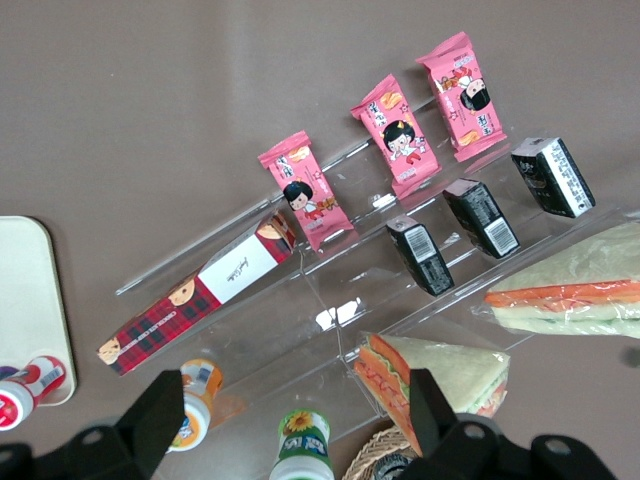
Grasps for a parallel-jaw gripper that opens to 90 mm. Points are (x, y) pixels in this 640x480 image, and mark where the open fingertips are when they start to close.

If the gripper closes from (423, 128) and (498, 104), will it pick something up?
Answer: Yes

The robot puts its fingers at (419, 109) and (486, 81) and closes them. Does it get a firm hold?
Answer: Yes

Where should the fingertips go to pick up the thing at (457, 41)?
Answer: [[419, 119], [489, 80]]

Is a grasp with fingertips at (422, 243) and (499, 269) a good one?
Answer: No

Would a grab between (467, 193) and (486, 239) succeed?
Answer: No

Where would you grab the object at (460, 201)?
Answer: [[455, 231], [499, 202]]

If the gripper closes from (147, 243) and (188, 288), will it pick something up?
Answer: No

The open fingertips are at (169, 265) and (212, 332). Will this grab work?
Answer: Yes

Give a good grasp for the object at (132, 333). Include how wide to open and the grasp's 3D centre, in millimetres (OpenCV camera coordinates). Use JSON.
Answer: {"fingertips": [[181, 271], [218, 314]], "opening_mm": 63, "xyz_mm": [-137, 58, 424]}

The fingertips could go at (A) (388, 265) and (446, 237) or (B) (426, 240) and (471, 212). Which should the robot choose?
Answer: A

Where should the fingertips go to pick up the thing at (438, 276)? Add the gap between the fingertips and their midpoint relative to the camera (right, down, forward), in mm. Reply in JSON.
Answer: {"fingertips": [[396, 266], [441, 240]], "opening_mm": 52, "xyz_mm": [94, 13, 385]}

